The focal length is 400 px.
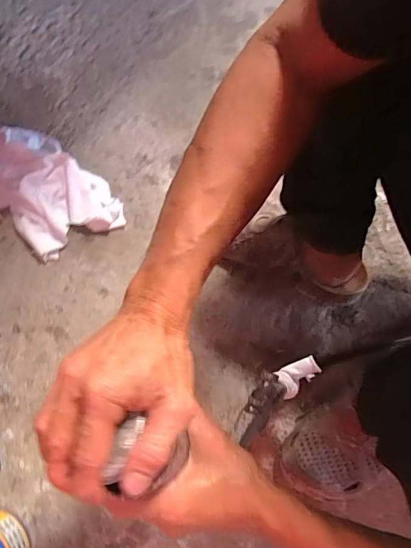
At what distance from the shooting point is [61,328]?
1.750 ft

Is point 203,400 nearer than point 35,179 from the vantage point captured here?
Yes

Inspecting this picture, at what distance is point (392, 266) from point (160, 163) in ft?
1.323

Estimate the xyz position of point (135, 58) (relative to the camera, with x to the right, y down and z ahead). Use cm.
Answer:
(-14.0, -36.4, 77.6)

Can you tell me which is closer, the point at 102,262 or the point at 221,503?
the point at 221,503

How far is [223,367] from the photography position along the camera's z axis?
22.67 inches

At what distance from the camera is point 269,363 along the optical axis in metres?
0.597

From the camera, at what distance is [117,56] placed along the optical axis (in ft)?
2.522

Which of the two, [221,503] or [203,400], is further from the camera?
[203,400]

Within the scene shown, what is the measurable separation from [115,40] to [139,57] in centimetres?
5.4

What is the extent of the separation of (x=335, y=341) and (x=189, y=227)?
0.419 metres

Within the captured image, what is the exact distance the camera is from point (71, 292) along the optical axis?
1.865 feet

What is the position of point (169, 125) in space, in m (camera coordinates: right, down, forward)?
(-0.076, -0.239, 0.741)

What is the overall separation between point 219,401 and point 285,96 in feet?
1.232

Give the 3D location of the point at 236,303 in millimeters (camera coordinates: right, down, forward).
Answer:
(38, 54, 641)

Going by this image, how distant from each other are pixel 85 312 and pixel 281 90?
37.1 centimetres

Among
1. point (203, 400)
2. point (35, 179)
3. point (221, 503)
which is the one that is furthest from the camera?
point (35, 179)

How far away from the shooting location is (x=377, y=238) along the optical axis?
75.0cm

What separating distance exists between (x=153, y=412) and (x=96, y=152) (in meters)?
0.544

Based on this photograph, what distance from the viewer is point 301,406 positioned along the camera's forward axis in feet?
1.908

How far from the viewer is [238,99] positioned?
0.319 m

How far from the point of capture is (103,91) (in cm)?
72.9

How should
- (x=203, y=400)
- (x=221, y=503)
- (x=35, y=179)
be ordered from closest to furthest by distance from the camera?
(x=221, y=503), (x=203, y=400), (x=35, y=179)
